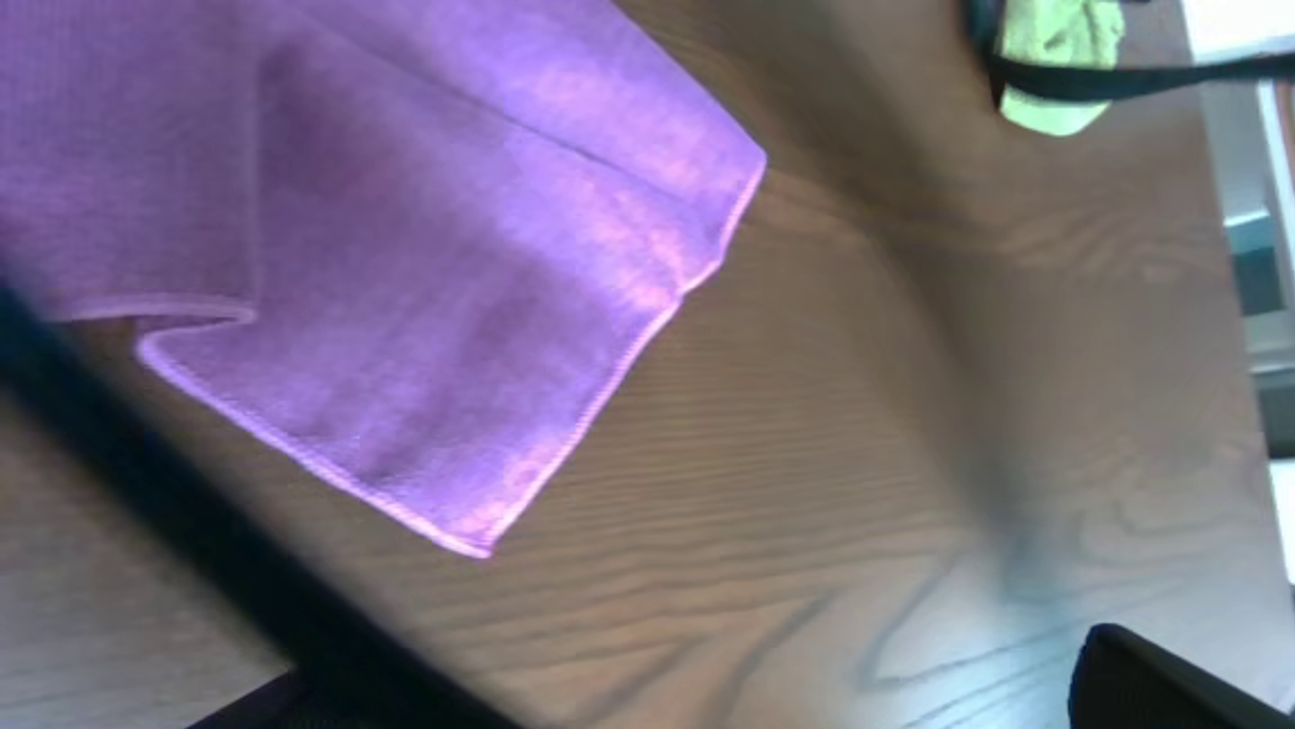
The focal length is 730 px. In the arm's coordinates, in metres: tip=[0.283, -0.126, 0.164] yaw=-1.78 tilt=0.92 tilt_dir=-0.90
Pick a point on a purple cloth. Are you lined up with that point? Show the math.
Purple cloth: pixel (396, 199)
Where the gripper would land, going straight down: (361, 596)
Offset right in the image ≈ -0.004 m
Offset up in the image ≈ 0.132 m
Image right, in the arm's axes = (cos(yaw), sin(yaw)) = (cos(-1.78), sin(-1.78)) = (-0.208, -0.978)
Image up, in the arm's axes = (-sin(yaw), cos(yaw)) = (0.978, -0.208)
Move = offset right × image right + offset up × image up = -0.004 × (-0.208, -0.978) + 0.132 × (0.978, -0.208) = (0.130, -0.024) m
Target = tip + move = (0.283, -0.126) + (0.130, -0.024) = (0.413, -0.150) m
Distance to move = √(0.130² + (-0.024)²) = 0.132 m
Lined up (within 0.02 m)? 0.132 ≥ 0.02, so no
